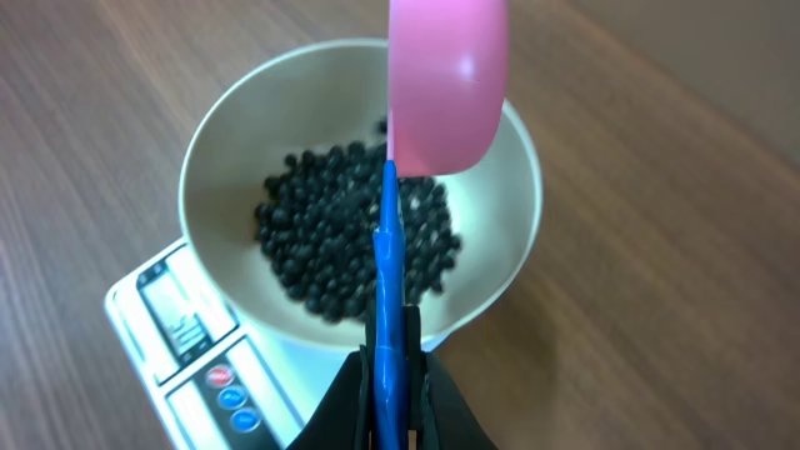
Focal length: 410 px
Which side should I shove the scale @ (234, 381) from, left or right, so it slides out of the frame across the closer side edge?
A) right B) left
A
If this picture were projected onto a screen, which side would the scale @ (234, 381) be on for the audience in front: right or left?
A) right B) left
B
